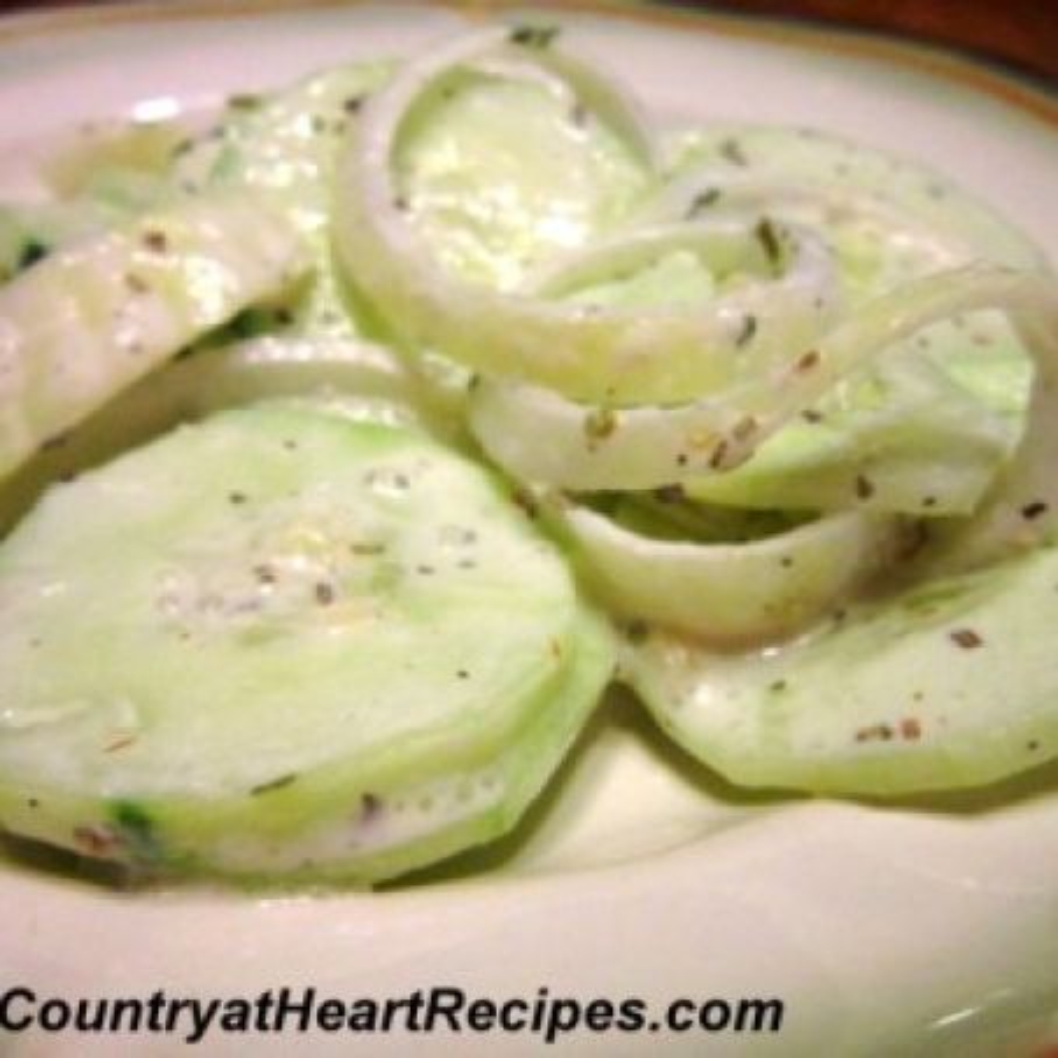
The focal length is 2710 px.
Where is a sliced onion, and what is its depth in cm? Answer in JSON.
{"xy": [530, 318], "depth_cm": 22.9}
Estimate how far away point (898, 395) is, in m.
0.23
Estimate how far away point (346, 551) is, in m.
0.22
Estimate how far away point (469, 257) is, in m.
0.26
